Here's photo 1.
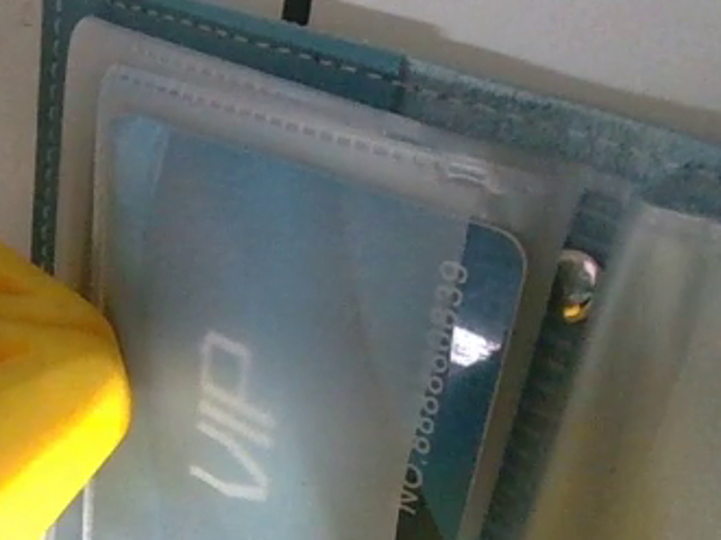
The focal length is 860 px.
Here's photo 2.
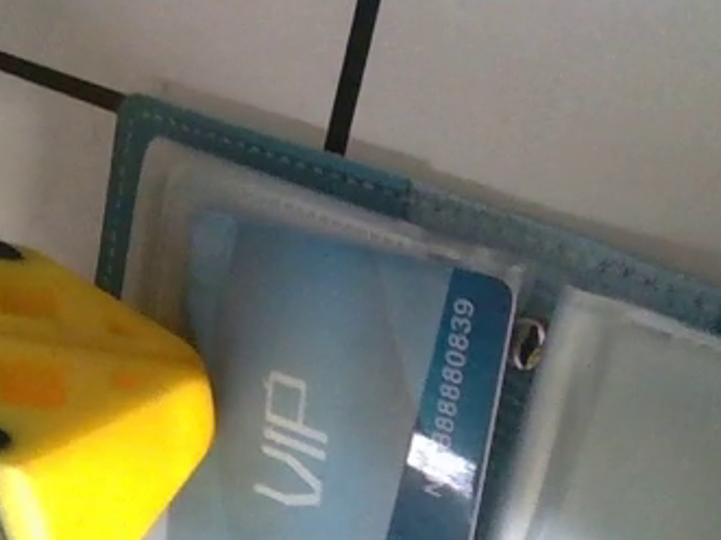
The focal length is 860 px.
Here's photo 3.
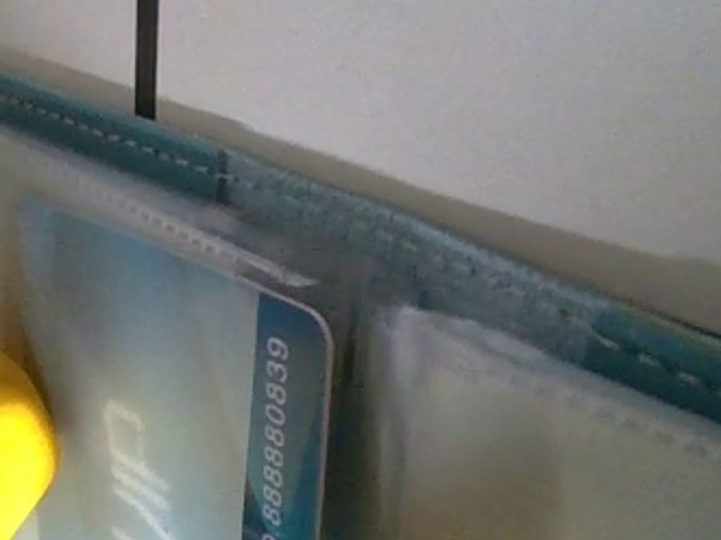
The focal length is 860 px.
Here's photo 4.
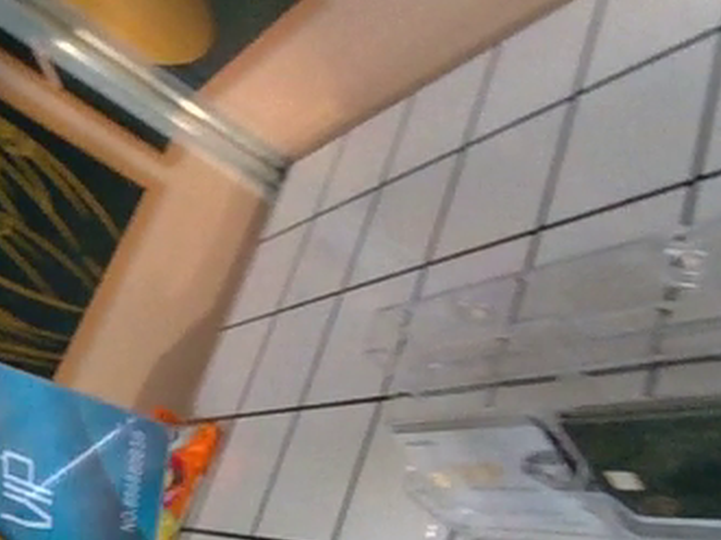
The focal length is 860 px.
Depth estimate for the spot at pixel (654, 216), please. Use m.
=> ~0.442 m
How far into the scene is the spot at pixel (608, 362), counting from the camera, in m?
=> ~0.412 m
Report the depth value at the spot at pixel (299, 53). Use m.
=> ~0.814 m
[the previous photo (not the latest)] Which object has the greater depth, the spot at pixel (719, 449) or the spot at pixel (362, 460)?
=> the spot at pixel (362, 460)
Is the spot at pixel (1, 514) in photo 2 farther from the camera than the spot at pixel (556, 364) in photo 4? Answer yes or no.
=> no
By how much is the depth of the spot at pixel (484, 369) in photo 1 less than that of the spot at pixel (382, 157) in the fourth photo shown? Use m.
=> 0.656 m
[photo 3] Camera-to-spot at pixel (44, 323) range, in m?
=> ~0.109 m
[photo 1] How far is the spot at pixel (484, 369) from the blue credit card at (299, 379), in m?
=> ~0.021 m
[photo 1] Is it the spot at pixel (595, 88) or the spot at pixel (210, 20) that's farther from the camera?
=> the spot at pixel (210, 20)
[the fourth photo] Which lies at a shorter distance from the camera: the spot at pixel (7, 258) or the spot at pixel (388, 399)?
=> the spot at pixel (388, 399)
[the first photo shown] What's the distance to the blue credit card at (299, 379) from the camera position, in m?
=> ~0.091 m
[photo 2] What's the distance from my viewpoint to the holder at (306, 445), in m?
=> ~0.127 m
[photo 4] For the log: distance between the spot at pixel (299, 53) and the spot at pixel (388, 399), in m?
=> ~0.398 m
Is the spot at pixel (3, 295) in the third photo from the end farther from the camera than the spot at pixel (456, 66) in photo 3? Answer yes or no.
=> yes
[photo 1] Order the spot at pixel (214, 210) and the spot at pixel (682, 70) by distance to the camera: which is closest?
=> the spot at pixel (682, 70)
